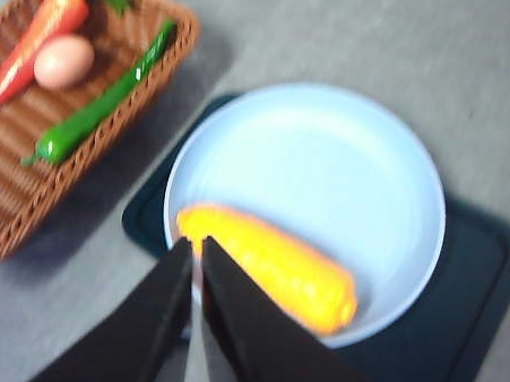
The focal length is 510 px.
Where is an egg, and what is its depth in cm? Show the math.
Pixel: (62, 61)
Endpoints: (37, 80), (90, 44)
Size in the image = √((90 − 37)² + (80 − 44)²) = 64 px
Real size ≈ 6.0 cm
Depth = focal length × real size ÷ size in the image = 510 × 6.0 ÷ 64 = 47.8 cm
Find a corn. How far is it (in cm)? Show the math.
Pixel: (271, 268)
Endpoints: (189, 208), (353, 315)
Size in the image = √((353 − 189)² + (315 − 208)²) = 196 px
Real size ≈ 13.3 cm
Depth = focal length × real size ÷ size in the image = 510 × 13.3 ÷ 196 = 34.6 cm
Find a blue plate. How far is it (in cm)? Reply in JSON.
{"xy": [389, 155], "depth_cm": 39.5}
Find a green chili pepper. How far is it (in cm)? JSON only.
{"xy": [101, 109], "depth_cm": 44.4}
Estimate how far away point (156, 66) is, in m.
0.43
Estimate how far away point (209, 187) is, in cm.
41.9
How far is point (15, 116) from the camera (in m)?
0.50
